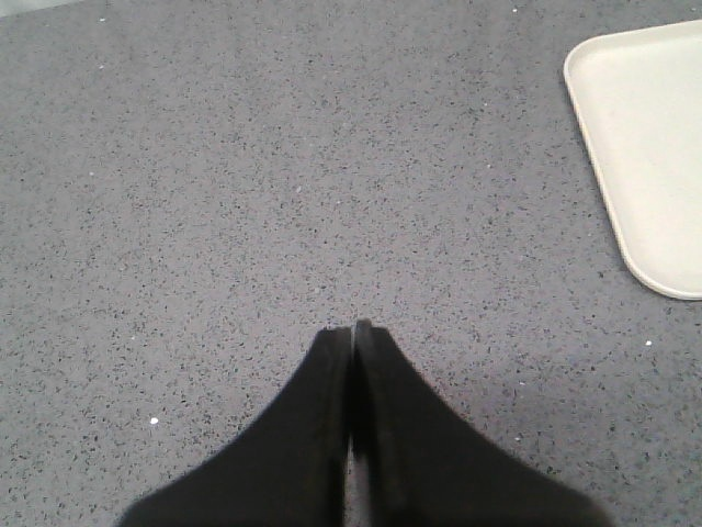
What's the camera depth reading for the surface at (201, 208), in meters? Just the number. 0.425
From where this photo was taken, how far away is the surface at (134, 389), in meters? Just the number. 0.359
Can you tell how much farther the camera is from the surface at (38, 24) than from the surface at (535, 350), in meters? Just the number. 0.278
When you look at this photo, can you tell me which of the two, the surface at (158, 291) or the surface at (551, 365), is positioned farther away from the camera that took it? surface at (158, 291)
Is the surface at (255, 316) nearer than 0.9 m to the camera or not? Yep.
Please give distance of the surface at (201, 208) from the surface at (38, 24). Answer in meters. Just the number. 0.357
